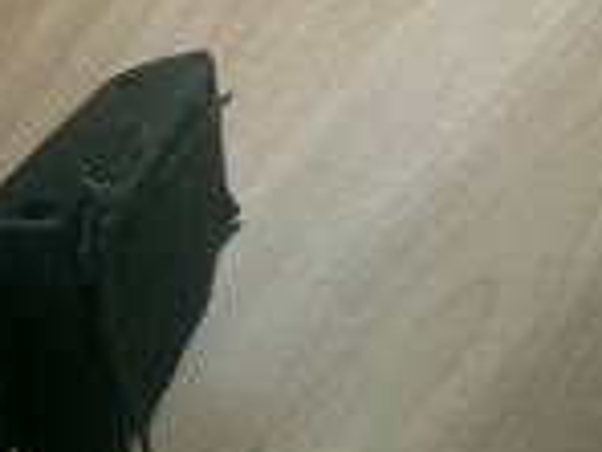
The actual distance between the surface at <168, 433> and the surface at <433, 397> is close to 0.044 m.
Along the camera's viewing axis, the surface at <168, 433> is 0.155 m out.
Measured from the camera, the surface at <433, 397> is 0.144 m away.
The nearer to the camera, of the surface at <498, 38> and the surface at <95, 50>, is the surface at <498, 38>.
Relative to the camera, the surface at <307, 258> sits at a depth of 0.160 m.
The range from the camera to the surface at <461, 67> is 0.165 m.
